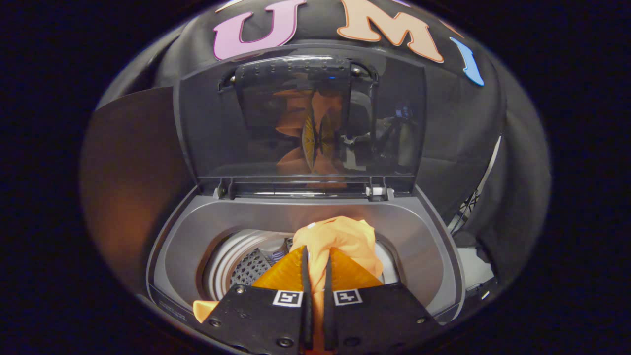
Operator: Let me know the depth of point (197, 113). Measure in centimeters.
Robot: roughly 16.1 cm
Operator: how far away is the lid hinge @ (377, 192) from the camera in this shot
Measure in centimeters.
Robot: roughly 20.8 cm
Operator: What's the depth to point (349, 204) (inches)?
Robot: roughly 7.9 in
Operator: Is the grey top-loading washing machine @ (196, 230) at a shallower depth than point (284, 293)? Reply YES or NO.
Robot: NO
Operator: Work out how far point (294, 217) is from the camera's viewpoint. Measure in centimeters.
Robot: roughly 21.7 cm
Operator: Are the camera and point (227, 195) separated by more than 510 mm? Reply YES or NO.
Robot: NO
